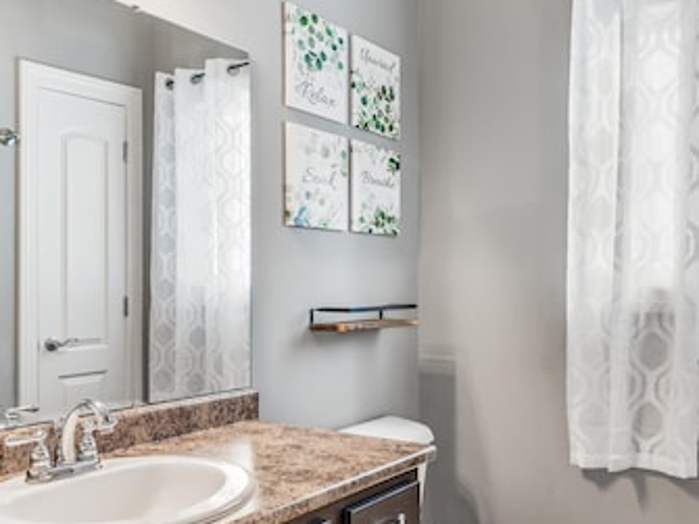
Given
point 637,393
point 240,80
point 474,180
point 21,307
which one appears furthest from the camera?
point 474,180

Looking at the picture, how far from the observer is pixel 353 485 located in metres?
1.26

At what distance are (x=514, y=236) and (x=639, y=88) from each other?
23.9 inches

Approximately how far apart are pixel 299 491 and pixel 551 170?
66.7 inches

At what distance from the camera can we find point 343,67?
2346 millimetres

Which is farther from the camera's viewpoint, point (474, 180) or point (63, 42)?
point (474, 180)

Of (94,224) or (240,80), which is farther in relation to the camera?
(240,80)

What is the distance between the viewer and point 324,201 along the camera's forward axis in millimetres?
2232

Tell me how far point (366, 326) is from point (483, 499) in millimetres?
881

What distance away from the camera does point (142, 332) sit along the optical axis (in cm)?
161

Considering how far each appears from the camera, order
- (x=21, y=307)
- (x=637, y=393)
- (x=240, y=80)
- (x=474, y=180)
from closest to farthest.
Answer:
1. (x=21, y=307)
2. (x=240, y=80)
3. (x=637, y=393)
4. (x=474, y=180)

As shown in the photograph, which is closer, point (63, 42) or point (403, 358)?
point (63, 42)

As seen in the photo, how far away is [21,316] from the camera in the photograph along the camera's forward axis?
1347mm

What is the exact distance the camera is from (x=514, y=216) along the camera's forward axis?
259 cm

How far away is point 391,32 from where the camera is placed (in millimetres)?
2638

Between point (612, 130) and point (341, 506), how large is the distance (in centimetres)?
157

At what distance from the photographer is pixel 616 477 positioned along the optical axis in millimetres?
2373

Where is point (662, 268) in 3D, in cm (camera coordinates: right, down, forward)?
(94, 2, 225)

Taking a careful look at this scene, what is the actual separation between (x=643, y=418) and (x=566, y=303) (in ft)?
1.39

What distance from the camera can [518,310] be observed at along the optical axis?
2.57 m

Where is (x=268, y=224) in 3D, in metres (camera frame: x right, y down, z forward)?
(-0.23, -0.10, 2.02)

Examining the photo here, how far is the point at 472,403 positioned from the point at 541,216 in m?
0.71

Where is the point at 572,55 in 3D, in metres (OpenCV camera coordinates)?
(0.70, -0.65, 2.39)
